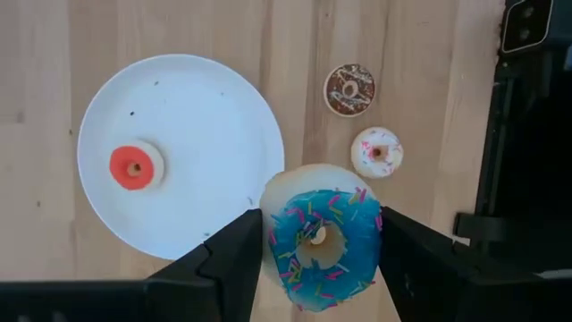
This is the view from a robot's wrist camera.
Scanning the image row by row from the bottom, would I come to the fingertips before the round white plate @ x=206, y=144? Yes
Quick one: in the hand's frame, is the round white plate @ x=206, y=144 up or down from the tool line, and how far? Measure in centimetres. Down: 2.4 centimetres
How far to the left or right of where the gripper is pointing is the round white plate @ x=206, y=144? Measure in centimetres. Left: 9.1 centimetres
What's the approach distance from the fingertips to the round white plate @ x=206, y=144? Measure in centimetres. Roughly 17.8 centimetres
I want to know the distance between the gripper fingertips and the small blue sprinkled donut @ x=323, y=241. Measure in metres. Roughly 0.012 metres
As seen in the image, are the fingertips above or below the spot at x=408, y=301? Above
